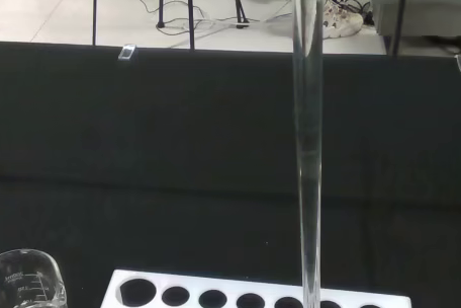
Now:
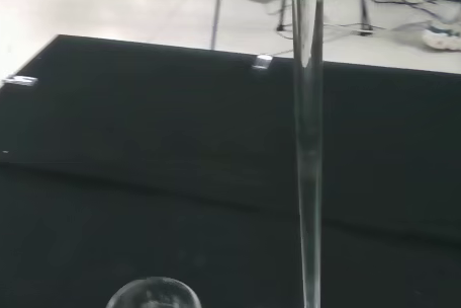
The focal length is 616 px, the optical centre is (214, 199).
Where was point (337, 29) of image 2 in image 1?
[215, 24]
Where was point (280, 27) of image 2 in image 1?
[160, 24]
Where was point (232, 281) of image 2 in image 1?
[100, 252]
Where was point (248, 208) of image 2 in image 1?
[114, 186]
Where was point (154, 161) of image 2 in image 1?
[22, 152]
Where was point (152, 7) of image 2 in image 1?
[29, 11]
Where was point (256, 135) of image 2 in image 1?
[120, 119]
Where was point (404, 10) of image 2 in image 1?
[276, 2]
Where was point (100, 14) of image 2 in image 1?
out of view
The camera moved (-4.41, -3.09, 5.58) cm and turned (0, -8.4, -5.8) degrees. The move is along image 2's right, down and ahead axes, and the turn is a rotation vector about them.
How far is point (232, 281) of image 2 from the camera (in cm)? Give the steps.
Match in image 1: (100, 252)
Lens distortion: small
Corrected for the turn = (100, 252) rotated by (0, 8.4, 5.8) degrees = (187, 244)
Shift in x = 187 - 232 = -45 px
Pixels from centre = 187 - 214 = -27 px
Depth = (focal length × move right - pixels from centre × move ahead) / shift = (616 × (-4.41) - (-27) × 5.58) / (-45) = (-2716.56 - (-150.66)) / (-45) = -2565.9 / (-45) = 57.0 cm
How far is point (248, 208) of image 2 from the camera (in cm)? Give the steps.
Match in image 1: (114, 186)
Lens distortion: small
Corrected for the turn = (114, 186) rotated by (0, 8.4, 5.8) degrees = (207, 181)
Shift in x = 207 - 248 = -41 px
Pixels from centre = 207 - 214 = -7 px
Depth = (focal length × move right - pixels from centre × move ahead) / shift = (616 × (-4.41) - (-7) × 5.58) / (-41) = (-2716.56 - (-39.06)) / (-41) = -2677.5 / (-41) = 65.3 cm
